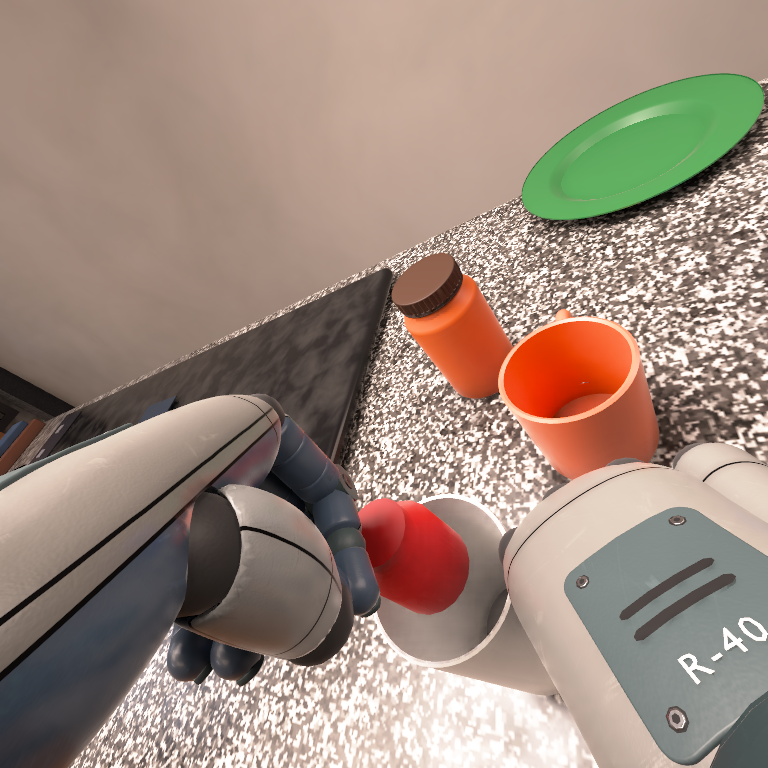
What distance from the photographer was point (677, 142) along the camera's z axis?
0.483 meters

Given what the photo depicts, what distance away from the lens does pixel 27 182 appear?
1.157m

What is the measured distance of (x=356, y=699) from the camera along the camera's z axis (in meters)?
0.317

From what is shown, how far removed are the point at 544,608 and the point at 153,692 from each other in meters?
0.533

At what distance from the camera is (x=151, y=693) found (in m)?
0.445

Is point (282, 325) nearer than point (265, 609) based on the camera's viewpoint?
No

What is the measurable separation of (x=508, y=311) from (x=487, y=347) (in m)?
0.126

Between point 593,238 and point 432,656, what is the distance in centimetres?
46.4

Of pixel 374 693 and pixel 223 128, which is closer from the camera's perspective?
pixel 374 693

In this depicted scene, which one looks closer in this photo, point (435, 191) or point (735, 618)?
point (735, 618)

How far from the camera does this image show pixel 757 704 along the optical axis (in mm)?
49

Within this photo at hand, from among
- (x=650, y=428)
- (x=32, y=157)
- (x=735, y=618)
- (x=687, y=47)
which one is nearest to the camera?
(x=735, y=618)

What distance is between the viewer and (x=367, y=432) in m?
0.499

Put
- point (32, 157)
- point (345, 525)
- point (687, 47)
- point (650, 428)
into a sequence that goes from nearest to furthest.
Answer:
1. point (345, 525)
2. point (650, 428)
3. point (687, 47)
4. point (32, 157)

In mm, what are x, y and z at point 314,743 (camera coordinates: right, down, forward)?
(-54, 278, 315)

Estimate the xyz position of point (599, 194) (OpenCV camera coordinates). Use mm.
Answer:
(269, -236, 508)

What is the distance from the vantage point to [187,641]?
0.110 m

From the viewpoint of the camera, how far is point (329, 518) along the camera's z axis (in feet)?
0.455

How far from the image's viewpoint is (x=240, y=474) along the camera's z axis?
0.092 m

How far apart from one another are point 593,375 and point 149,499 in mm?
338

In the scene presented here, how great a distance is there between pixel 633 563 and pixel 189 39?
3.654ft

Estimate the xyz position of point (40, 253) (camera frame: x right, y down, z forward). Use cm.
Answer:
(-116.1, -44.1, 137.7)

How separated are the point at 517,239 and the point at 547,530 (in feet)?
1.718
